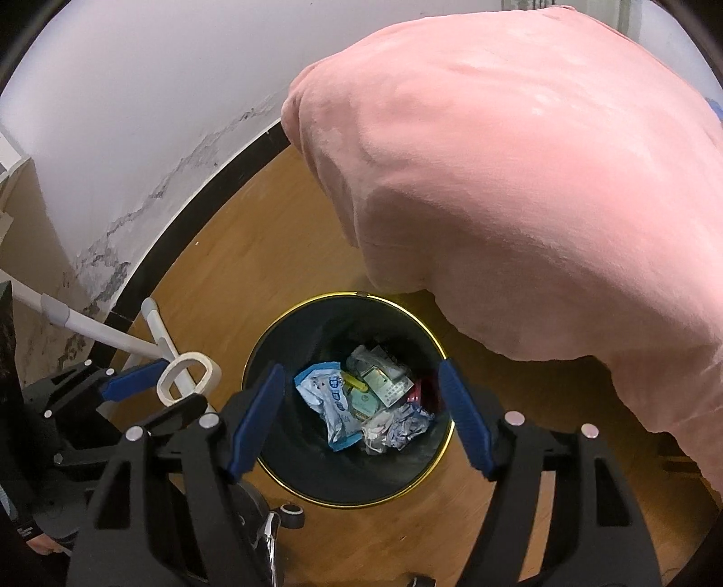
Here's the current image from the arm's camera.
Input: Is point (486, 258) located more distant from the camera compared to point (471, 371)? Reply YES or NO.
Output: NO
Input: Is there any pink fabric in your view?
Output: Yes, a large piece of pink fabric is draped at the upper right.
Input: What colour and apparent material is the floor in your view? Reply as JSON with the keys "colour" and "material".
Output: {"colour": "brown", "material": "wood or wood-look"}
Input: Find the depth of the blue-white wrapper at (332, 401). Use a full sentence.
Output: The blue-white wrapper at (332, 401) has a depth from the camera of 16.6 inches.
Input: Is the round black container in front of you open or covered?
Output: Open at the top
Input: the spot at (384, 384) or the bin at (343, 316) nearer to camera
Use a full sentence.
Output: In the comparison between the spot at (384, 384) and the bin at (343, 316), the closer to the camera is the bin.
Input: Work out how far the spot at (291, 515) is from the camera's viewpoint. Use a full sentence.
Output: The range from the camera to the spot at (291, 515) is 15.8 inches.
